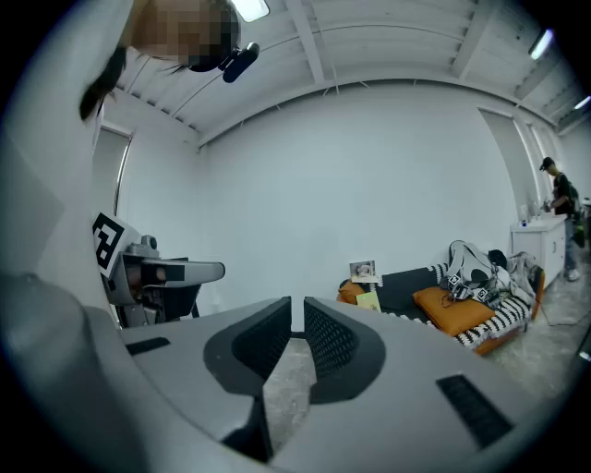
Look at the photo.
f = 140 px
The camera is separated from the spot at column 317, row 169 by 129 cm.
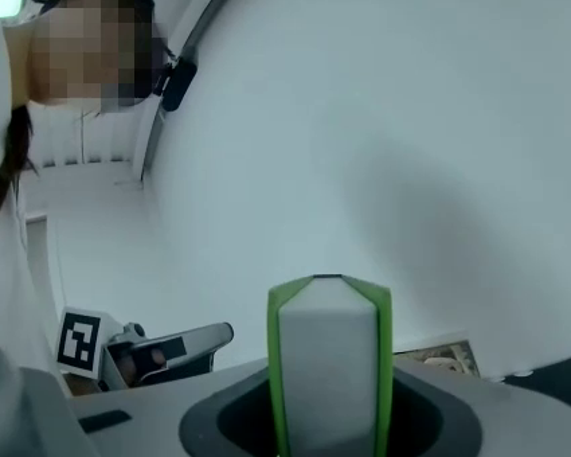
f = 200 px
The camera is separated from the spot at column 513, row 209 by 23 cm.
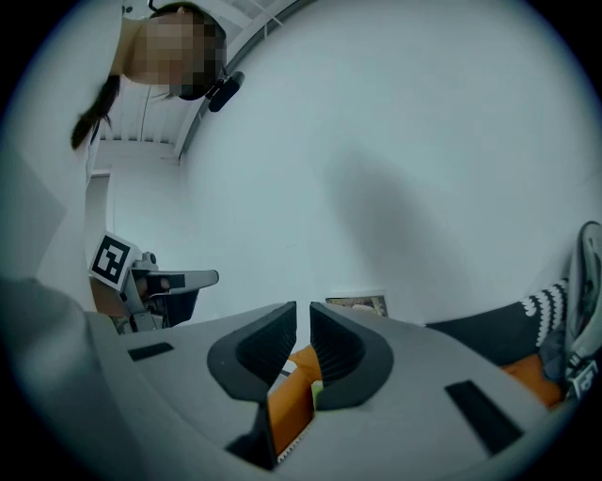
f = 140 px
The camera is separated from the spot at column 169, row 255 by 140 cm.
